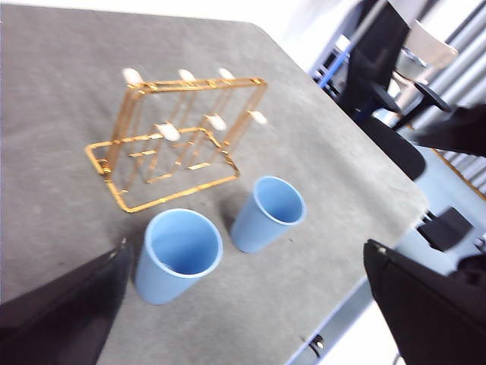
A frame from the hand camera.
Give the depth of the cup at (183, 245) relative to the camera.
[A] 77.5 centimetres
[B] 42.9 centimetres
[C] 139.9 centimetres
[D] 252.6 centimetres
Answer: [B] 42.9 centimetres
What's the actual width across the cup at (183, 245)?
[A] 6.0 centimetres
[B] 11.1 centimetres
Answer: [B] 11.1 centimetres
